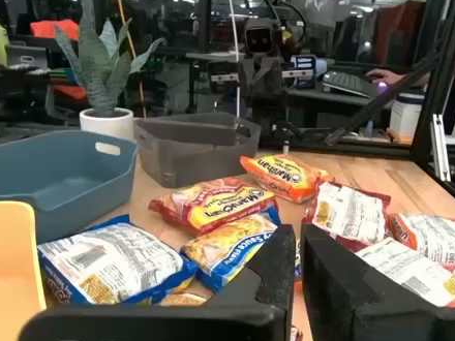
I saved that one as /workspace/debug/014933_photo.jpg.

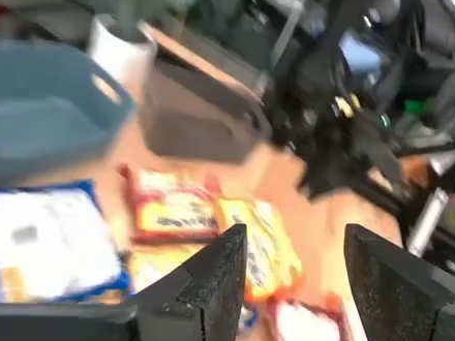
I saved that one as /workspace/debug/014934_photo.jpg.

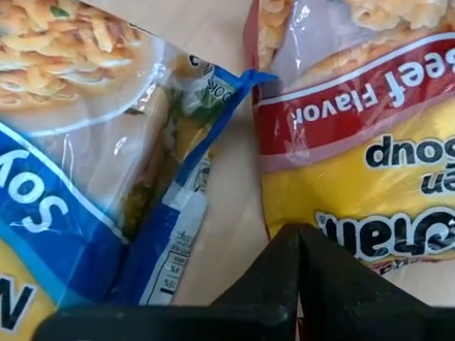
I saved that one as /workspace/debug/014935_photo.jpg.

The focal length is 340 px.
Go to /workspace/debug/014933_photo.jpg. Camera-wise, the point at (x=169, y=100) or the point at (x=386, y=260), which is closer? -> point at (x=386, y=260)
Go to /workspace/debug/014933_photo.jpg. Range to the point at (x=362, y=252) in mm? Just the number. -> 341
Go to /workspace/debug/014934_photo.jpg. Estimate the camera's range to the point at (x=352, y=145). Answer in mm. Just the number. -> 381
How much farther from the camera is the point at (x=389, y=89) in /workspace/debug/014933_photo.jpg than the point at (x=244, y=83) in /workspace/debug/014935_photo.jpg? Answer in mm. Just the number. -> 576
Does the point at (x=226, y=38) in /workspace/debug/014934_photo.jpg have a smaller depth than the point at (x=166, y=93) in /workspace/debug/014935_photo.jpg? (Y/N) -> N
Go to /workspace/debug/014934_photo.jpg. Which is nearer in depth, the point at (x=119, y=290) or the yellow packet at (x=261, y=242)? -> point at (x=119, y=290)
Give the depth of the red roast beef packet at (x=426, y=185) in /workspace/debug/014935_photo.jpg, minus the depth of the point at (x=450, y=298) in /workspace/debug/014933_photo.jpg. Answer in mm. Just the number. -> -185
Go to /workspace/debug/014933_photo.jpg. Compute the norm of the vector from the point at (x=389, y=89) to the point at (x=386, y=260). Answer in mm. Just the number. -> 479
